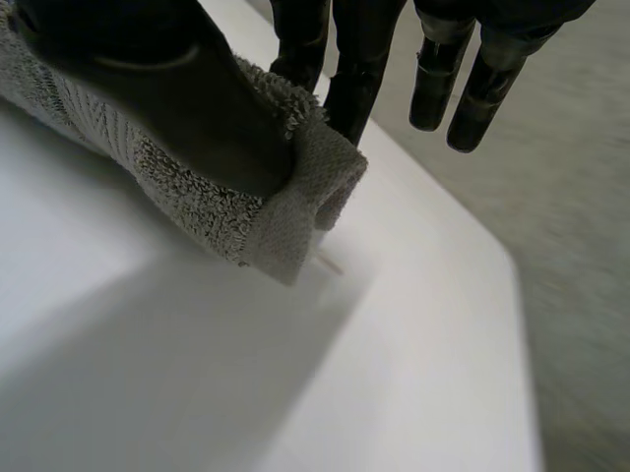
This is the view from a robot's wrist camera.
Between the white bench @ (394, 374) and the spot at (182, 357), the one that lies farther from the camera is the white bench @ (394, 374).
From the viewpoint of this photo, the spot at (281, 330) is 301 millimeters away.
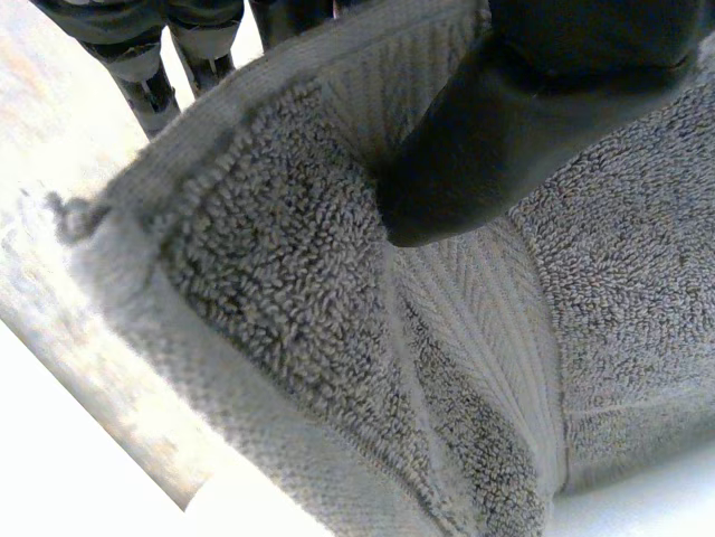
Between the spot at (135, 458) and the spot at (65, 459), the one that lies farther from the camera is the spot at (135, 458).
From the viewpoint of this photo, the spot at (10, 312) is 570 millimeters away.
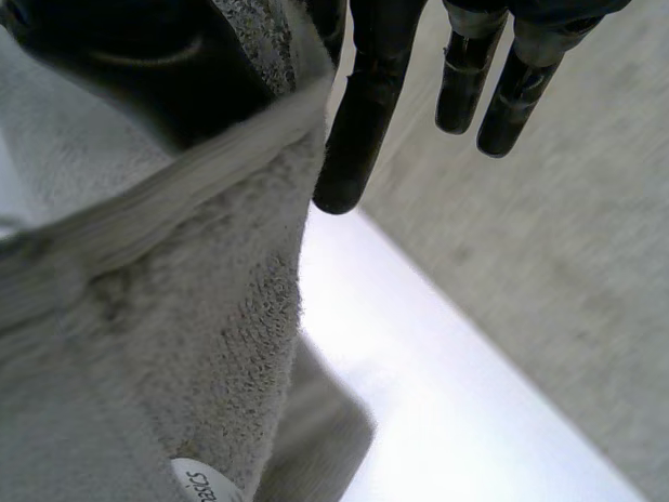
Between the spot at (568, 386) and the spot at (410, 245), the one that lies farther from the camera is the spot at (410, 245).
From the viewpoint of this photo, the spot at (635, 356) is 580 millimeters away.
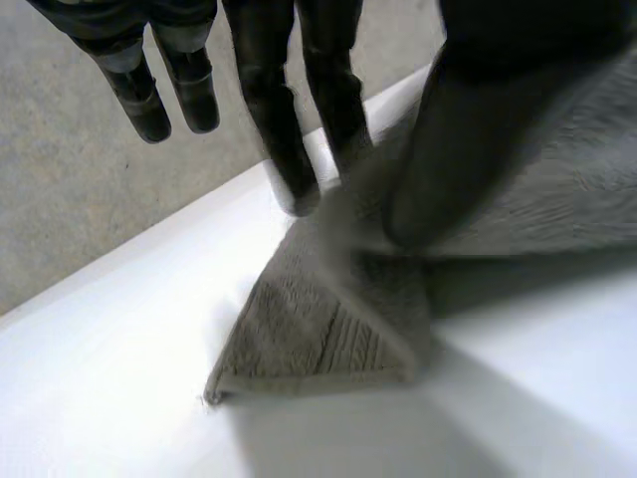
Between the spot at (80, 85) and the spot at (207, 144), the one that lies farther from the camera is the spot at (207, 144).
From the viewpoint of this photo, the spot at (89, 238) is 612 millimeters away.
